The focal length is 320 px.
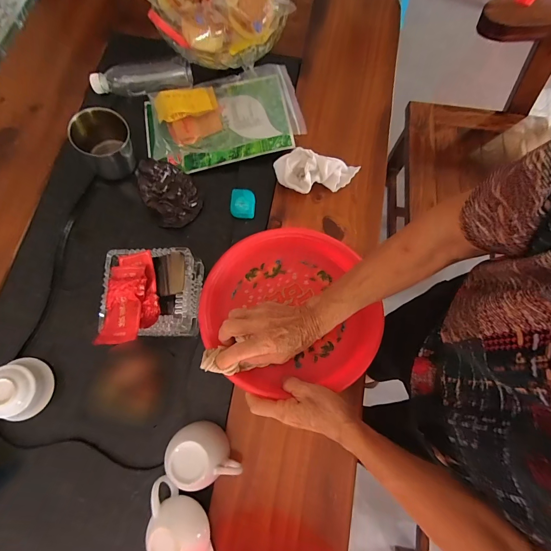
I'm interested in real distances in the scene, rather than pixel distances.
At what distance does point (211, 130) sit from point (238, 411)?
48.3 cm

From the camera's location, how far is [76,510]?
1.404 feet

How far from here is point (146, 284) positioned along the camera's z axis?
1.456ft

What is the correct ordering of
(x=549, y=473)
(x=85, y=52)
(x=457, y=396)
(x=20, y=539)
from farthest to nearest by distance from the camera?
1. (x=85, y=52)
2. (x=20, y=539)
3. (x=457, y=396)
4. (x=549, y=473)

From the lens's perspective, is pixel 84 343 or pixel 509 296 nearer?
pixel 509 296

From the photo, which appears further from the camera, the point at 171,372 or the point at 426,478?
the point at 171,372

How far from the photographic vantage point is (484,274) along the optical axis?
31.2 centimetres

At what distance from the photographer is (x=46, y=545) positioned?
417mm

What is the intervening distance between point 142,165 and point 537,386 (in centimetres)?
51.0

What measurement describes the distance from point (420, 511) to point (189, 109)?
663 mm

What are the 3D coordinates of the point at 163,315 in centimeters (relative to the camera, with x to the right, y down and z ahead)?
(-16.3, 5.8, 46.6)

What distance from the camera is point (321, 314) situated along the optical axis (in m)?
0.392

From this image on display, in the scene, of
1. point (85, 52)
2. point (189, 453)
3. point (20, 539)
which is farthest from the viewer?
point (85, 52)

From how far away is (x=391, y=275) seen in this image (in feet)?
1.186

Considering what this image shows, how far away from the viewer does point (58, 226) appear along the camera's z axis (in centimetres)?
54.2

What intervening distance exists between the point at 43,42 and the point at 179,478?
2.849ft

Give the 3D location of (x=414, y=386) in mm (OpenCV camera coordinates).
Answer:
(172, 137, 394)

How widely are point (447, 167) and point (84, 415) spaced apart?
114.1 centimetres

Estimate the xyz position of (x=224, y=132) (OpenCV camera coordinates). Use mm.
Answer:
(-92, -259, 576)

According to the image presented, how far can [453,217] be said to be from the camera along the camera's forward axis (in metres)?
0.316

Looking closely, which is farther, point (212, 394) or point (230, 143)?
point (230, 143)

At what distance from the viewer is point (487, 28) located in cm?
76.7

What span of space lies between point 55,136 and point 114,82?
148 mm
